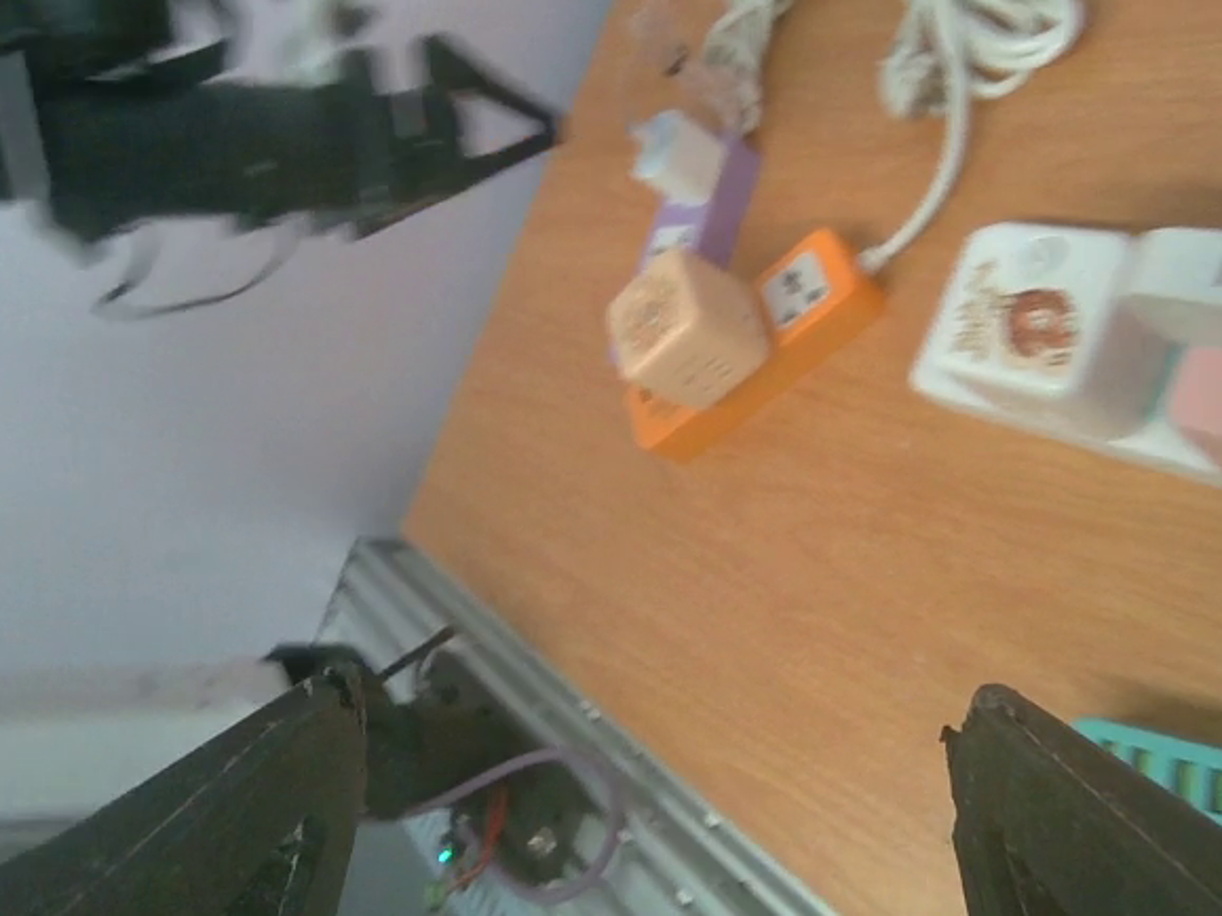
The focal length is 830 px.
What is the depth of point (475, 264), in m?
0.785
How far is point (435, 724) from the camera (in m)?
0.495
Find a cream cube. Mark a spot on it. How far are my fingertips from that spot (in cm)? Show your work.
Where the fingertips would meet: at (657, 727), depth: about 9.5 cm
Cream cube: at (684, 323), depth: about 39.3 cm
Ahead = object depth - fingertip depth = 39.3 - 9.5 = 29.8 cm
Right of the fingertips: about 1.5 cm
Down from the fingertips: about -8.5 cm
Total distance = sqrt(ahead^2 + right^2 + down^2) = sqrt(29.8^2 + 1.5^2 + (-8.5)^2) = 31.0 cm
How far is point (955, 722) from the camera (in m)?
0.338
